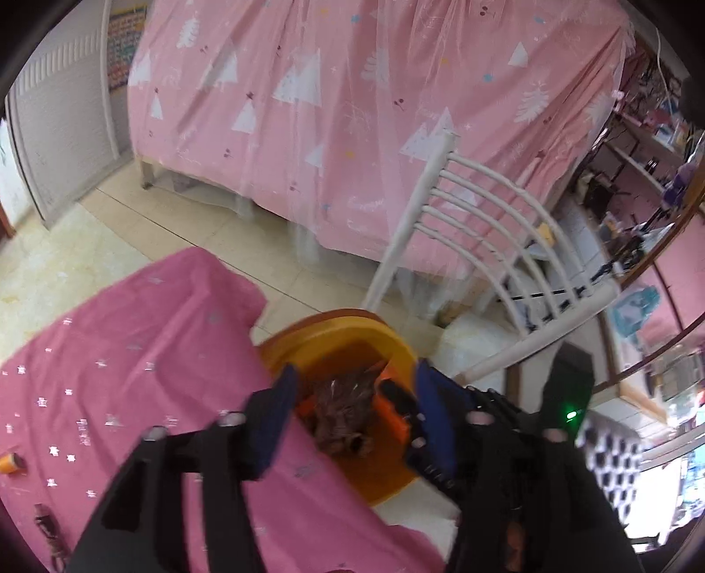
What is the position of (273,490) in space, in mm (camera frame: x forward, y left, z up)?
(139, 53, -125)

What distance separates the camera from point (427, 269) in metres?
0.942

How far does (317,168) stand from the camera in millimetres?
854

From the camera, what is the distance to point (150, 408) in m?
0.142

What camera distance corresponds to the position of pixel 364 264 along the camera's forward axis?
1174 mm

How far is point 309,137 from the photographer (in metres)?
0.799

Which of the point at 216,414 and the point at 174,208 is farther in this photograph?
the point at 174,208

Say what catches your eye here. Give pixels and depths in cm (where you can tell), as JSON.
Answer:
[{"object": "brown wrapper", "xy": [341, 414], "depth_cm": 43.5}, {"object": "pink star tablecloth", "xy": [110, 374]}, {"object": "pink curtain", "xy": [353, 110], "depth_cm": 71.7}]

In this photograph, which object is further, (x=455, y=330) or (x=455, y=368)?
(x=455, y=330)

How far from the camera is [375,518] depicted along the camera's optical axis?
148 millimetres

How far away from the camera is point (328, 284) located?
1.174 meters

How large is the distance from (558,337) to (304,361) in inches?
15.46

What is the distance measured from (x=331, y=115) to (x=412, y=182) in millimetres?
362

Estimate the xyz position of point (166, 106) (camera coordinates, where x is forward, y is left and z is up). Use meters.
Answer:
(0.787, 0.879, 0.906)

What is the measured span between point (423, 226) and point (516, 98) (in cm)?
64.3

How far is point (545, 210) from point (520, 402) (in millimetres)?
1006

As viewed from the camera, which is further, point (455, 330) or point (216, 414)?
point (455, 330)

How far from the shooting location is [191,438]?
6.7 cm
